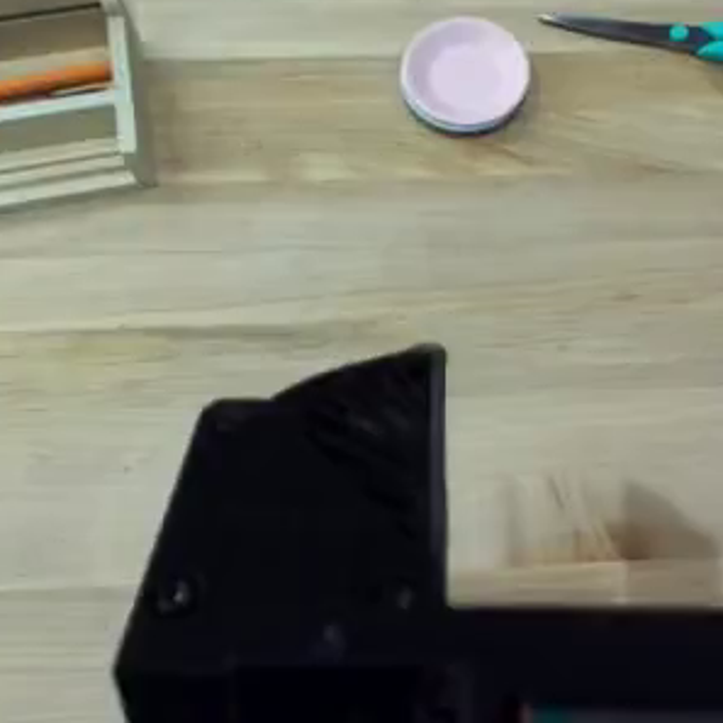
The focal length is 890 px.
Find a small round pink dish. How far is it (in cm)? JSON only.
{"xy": [463, 62], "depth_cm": 56.9}
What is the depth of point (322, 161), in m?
0.547
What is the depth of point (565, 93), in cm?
57.1
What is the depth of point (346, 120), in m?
0.559
